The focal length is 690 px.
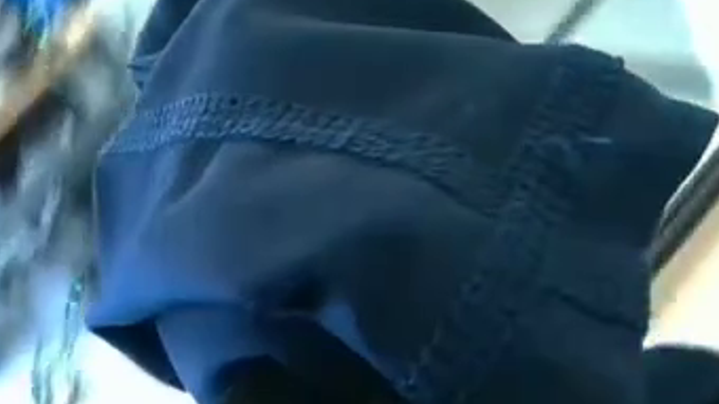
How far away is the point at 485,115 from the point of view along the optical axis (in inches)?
4.01

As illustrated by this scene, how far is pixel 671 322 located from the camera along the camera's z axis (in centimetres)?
56.3

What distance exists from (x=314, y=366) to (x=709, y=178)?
0.605 metres

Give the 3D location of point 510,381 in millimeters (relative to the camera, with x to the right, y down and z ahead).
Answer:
(18, 22, 85)

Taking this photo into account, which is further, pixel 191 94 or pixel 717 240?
pixel 717 240

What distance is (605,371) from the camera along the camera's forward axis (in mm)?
89

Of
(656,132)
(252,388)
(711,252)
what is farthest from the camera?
(711,252)

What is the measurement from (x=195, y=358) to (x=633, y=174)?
68 mm

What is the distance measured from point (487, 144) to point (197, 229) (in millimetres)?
43

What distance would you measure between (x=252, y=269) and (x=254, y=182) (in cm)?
1.4

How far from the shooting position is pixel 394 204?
0.092m

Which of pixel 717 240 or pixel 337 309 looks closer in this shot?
pixel 337 309

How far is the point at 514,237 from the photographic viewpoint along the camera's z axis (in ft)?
0.304

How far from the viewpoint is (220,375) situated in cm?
10.0

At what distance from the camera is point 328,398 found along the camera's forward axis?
86 mm

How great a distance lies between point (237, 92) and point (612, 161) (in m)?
0.055

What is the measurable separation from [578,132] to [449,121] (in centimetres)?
1.7

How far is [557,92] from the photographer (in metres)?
0.103

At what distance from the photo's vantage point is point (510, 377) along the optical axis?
0.085 m

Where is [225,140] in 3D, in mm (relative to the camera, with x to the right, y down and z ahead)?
(-21, -9, 106)

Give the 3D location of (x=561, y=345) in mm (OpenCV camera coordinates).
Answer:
(25, 18, 88)

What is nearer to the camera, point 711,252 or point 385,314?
point 385,314

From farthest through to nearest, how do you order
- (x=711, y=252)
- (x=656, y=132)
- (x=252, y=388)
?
(x=711, y=252) > (x=656, y=132) > (x=252, y=388)
